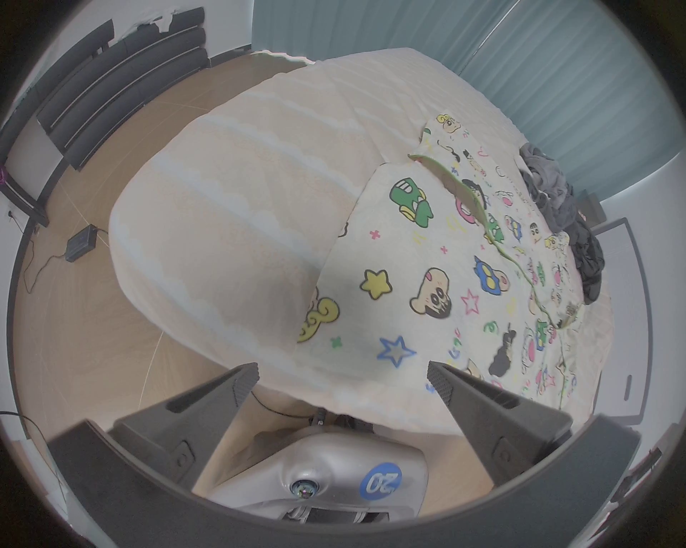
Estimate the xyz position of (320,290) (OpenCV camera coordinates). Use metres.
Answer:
(-0.015, 0.012, 0.127)

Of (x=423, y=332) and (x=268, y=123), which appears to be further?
(x=268, y=123)

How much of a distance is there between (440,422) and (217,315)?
23.4 centimetres

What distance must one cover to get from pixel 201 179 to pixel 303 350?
6.46 inches

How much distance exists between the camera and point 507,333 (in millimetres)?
156

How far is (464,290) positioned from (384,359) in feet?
0.316

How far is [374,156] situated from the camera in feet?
0.586

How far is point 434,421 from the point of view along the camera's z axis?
0.484 ft

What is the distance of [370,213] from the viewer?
142 millimetres

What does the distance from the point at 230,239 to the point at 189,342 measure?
10.7cm

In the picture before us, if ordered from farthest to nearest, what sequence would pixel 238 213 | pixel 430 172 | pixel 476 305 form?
pixel 430 172 → pixel 476 305 → pixel 238 213

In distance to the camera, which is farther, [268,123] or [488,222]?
[488,222]

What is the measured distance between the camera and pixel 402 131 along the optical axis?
0.708 feet

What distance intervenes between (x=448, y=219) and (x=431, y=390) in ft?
0.526

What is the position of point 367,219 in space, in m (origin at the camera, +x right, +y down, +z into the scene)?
(0.019, -0.042, 0.140)

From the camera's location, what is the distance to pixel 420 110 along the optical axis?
25.3 centimetres

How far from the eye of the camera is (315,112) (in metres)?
0.180

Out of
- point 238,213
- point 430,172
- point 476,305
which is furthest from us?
point 430,172

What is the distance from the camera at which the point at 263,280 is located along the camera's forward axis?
121 millimetres

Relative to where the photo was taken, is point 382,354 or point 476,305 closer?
point 382,354

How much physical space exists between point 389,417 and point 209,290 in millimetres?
184

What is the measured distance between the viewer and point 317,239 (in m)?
0.137

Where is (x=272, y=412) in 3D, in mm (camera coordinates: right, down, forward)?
(-202, 401, 438)
